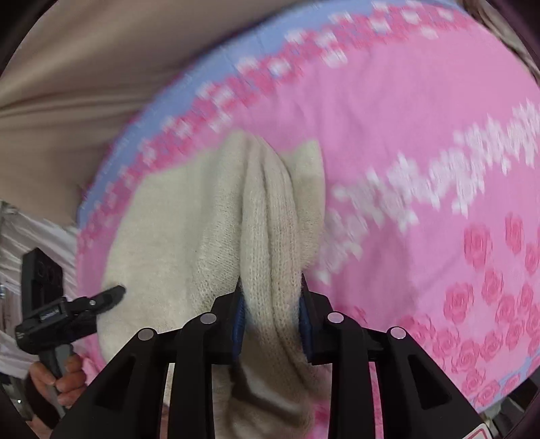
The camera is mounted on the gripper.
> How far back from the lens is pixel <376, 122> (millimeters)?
The camera is 175 millimeters from pixel <376, 122>.
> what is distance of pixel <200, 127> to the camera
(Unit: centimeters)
29.6 centimeters from the camera.
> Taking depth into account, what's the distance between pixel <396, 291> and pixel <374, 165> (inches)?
approx 4.5 inches
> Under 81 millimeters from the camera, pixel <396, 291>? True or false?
false
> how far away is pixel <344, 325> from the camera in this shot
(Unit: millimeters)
Maybe 70 millimeters.
